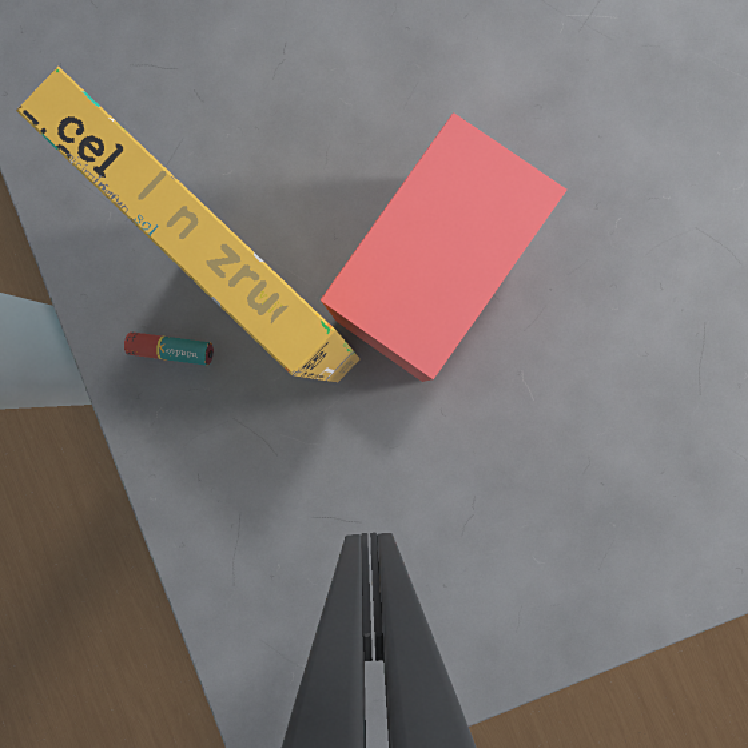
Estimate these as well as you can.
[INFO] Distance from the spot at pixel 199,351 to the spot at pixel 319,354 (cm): 16
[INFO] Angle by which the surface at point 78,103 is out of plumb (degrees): 90
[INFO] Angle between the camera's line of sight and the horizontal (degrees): 88
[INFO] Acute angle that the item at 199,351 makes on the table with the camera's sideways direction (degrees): 8
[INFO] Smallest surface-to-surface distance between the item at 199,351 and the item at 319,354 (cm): 4
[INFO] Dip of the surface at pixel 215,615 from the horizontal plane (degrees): 0
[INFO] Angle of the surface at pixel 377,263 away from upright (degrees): 90
